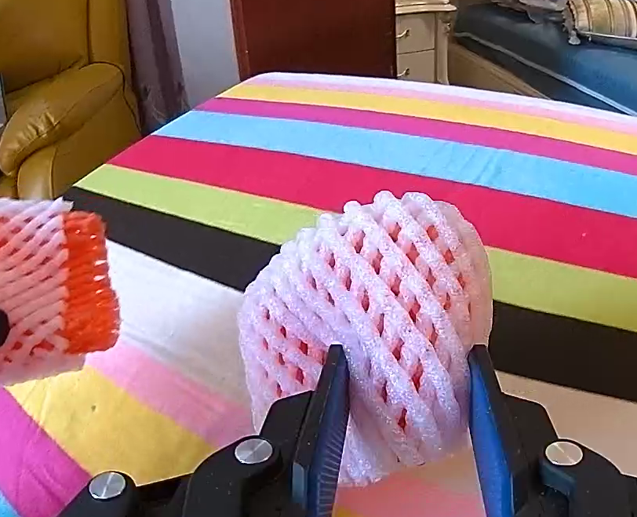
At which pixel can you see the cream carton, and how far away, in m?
Not visible.

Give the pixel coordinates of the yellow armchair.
(39, 70)

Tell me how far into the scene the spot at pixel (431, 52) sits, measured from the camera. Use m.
1.629 meters.

